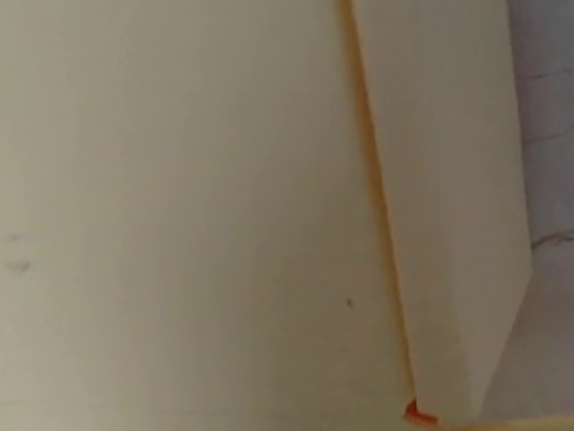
the spot at x=405, y=330 camera depth (metres): 0.081
3D dist the spot at x=336, y=177 to the spot at x=50, y=104 (metres): 0.034
camera range to the spot at x=166, y=216 (metres): 0.089
the spot at x=357, y=7–the spot at x=405, y=330 distance (metres): 0.031
depth to the spot at x=357, y=7 (metres): 0.074
depth of the spot at x=336, y=177 (metres): 0.079
lens-to-spot at x=50, y=104 distance (metres): 0.092
depth reading for the spot at x=280, y=328 (metres): 0.087
